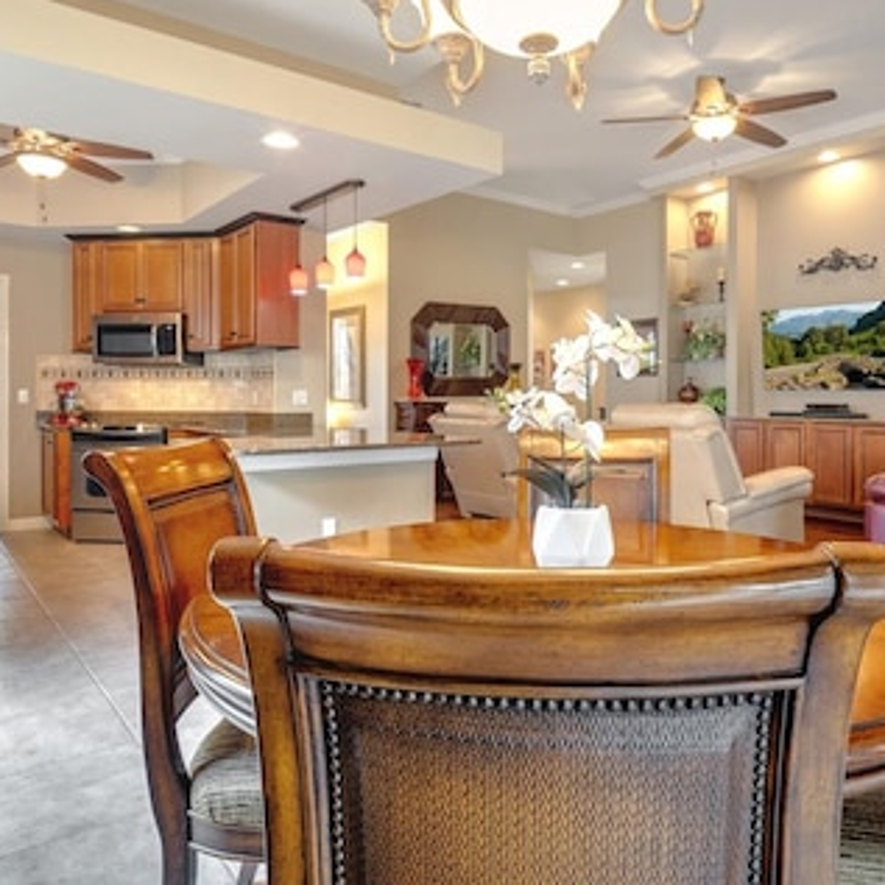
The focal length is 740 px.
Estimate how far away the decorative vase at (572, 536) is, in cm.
135.3
